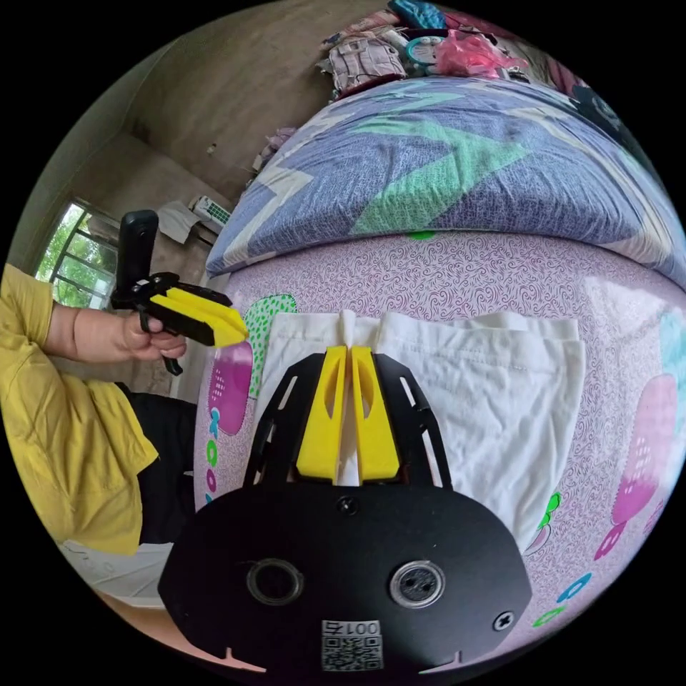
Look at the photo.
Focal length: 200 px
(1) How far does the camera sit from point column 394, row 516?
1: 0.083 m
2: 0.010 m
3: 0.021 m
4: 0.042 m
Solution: 4
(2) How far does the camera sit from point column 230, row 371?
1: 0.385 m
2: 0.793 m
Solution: 1
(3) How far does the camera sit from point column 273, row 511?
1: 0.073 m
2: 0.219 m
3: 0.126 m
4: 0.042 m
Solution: 4
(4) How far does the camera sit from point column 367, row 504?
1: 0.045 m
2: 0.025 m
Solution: 1
